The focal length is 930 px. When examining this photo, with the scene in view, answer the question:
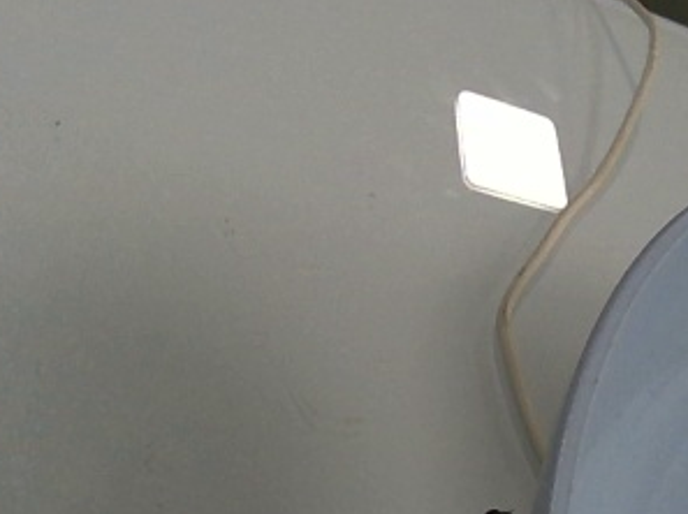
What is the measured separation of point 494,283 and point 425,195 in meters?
0.06

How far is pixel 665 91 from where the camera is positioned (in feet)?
2.24

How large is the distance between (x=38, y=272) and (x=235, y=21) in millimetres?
206

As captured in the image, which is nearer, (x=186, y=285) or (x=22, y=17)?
(x=186, y=285)

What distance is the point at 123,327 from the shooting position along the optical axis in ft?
1.28

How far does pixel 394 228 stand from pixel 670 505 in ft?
1.21

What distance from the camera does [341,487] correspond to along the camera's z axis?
0.39 metres

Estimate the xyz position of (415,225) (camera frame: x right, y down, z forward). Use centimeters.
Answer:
(3.9, -1.6, 49.7)

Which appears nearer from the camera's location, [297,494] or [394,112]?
[297,494]

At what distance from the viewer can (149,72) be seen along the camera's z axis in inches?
18.99

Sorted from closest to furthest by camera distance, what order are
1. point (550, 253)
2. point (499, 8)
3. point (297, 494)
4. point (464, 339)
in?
point (297, 494) < point (464, 339) < point (550, 253) < point (499, 8)

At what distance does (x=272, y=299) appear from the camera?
43.1 centimetres

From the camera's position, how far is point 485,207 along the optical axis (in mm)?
528

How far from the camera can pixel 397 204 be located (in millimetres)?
500

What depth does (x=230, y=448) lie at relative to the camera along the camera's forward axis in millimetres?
378

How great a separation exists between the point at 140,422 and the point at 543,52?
0.41 metres

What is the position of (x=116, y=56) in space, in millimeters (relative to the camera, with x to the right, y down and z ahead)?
(-112, -99, 480)

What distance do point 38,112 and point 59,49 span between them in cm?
4.3

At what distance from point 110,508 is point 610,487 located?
0.864ft

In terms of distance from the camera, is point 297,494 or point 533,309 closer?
point 297,494

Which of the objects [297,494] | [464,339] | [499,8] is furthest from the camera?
[499,8]

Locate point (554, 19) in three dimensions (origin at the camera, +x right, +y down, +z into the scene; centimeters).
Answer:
(15.3, -17.0, 67.1)

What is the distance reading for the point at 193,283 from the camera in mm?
418
